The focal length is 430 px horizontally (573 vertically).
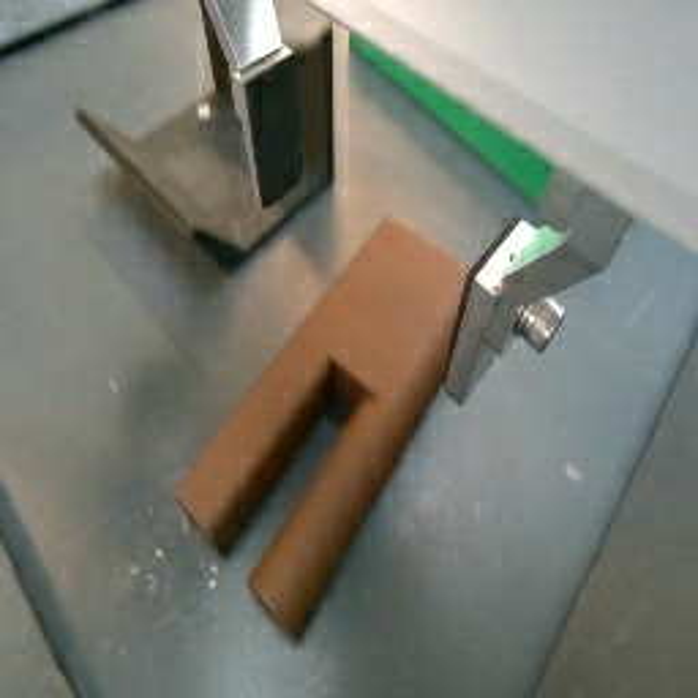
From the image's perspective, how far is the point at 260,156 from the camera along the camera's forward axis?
151 mm

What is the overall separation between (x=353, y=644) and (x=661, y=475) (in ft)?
0.446

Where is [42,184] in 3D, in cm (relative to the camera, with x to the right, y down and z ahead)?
(-20.1, -8.3, 28.3)

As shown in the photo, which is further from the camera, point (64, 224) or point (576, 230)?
point (64, 224)

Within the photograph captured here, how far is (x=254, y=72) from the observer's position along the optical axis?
136 mm

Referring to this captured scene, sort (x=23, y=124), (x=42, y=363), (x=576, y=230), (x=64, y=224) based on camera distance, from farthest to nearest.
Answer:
(x=23, y=124), (x=64, y=224), (x=42, y=363), (x=576, y=230)

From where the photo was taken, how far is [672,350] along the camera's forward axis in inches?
8.74

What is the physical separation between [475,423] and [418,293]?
5.5 cm

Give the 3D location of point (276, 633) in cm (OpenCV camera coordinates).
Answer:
(-2.5, 8.2, 16.3)

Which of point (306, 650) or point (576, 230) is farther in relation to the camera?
point (306, 650)

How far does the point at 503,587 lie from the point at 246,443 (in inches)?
4.41

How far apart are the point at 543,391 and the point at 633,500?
0.172 feet

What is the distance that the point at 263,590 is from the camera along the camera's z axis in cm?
14.8

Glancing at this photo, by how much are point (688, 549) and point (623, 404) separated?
0.069 metres

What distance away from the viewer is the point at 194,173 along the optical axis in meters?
0.276

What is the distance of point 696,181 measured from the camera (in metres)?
0.056

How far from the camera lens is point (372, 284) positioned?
21.0cm

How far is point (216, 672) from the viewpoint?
157 mm

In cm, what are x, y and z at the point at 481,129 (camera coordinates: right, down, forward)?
(9.5, -11.2, 28.7)

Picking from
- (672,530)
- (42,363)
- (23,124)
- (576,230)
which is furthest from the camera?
(23,124)

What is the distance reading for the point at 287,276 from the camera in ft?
0.805

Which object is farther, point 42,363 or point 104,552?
point 42,363

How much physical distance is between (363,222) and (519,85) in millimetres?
200
